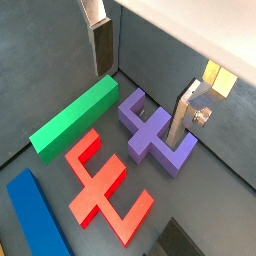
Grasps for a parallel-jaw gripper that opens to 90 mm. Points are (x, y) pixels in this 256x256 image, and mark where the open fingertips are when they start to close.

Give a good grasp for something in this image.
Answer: [[96, 167], [97, 231]]

